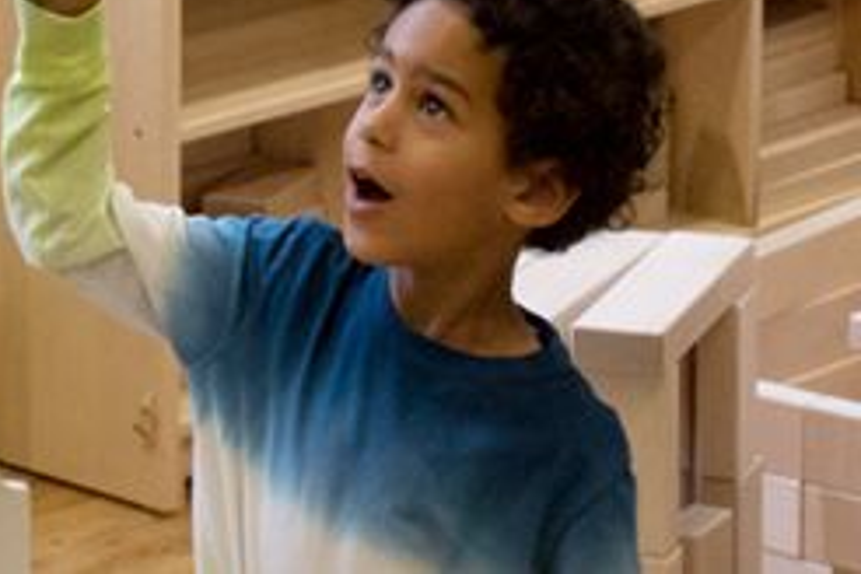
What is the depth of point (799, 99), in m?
4.809
